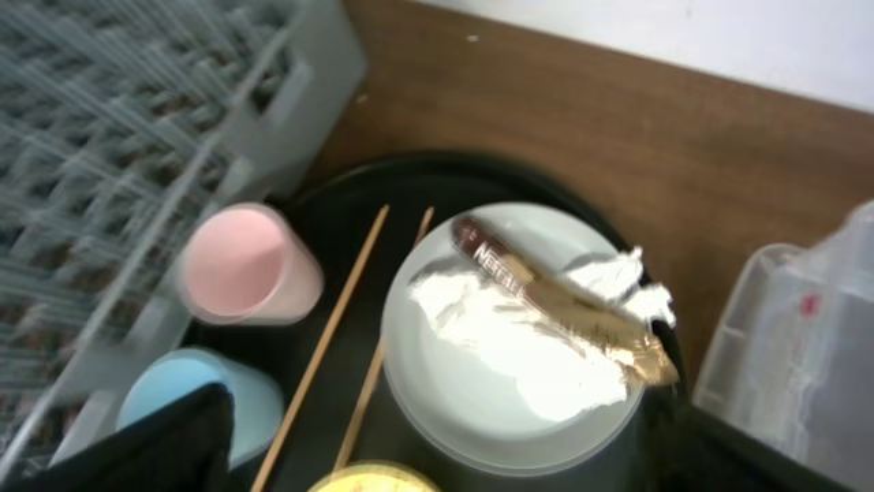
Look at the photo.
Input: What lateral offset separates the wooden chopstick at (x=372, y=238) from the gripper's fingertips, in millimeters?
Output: Estimate: 53 millimeters to the left.
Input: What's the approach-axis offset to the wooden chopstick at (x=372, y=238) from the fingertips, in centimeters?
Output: 26.6 centimeters.
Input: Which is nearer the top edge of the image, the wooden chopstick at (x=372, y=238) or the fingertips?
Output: The wooden chopstick at (x=372, y=238) is nearer the top of the image than the fingertips.
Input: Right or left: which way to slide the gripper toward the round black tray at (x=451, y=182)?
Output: Right, as far as I can tell.
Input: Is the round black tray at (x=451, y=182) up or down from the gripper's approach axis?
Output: It's down.
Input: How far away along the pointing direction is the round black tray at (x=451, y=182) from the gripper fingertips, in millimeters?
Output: That'd be 291 millimeters.
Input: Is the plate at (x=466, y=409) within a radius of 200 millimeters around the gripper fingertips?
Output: no
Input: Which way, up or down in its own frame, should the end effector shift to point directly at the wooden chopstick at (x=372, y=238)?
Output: The gripper should go down.
